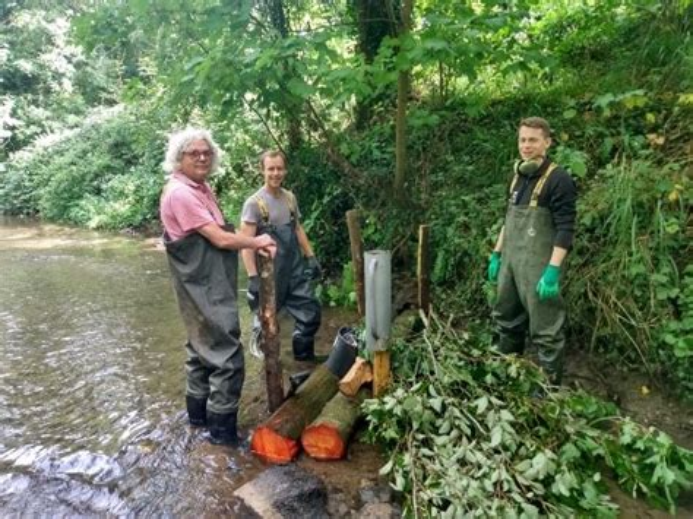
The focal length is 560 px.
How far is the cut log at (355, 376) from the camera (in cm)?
387.5
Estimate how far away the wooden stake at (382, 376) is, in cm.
381.2
